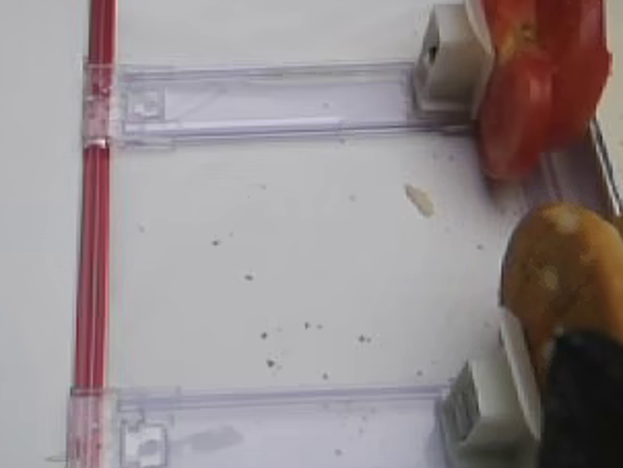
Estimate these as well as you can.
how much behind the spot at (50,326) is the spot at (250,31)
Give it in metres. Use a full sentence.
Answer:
In this image, the spot at (250,31) is behind the spot at (50,326) by roughly 0.072m.
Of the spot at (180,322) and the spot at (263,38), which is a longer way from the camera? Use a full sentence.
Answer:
Comparing the spot at (263,38) and the spot at (180,322), the more distant object is the spot at (263,38).
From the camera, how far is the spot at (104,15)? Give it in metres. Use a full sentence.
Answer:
The spot at (104,15) has a depth from the camera of 0.423m.
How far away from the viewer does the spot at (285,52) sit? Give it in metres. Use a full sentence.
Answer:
The distance from the camera to the spot at (285,52) is 0.418m.
